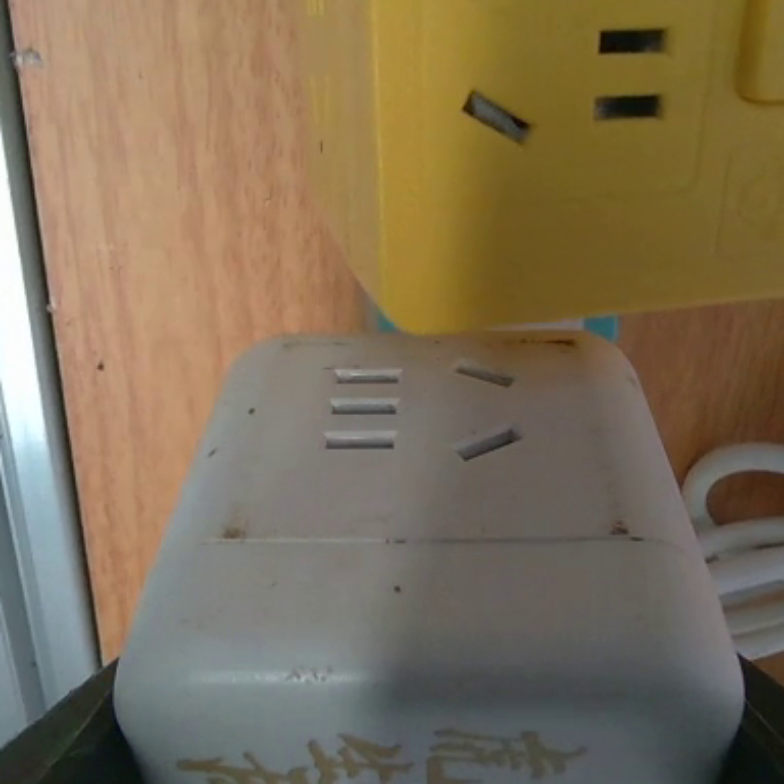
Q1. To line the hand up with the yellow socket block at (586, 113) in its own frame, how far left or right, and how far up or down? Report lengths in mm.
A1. Shift 16 millimeters to the right and 63 millimeters up.

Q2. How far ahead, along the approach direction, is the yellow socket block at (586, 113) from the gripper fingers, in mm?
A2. Roughly 15 millimeters ahead of the tips.

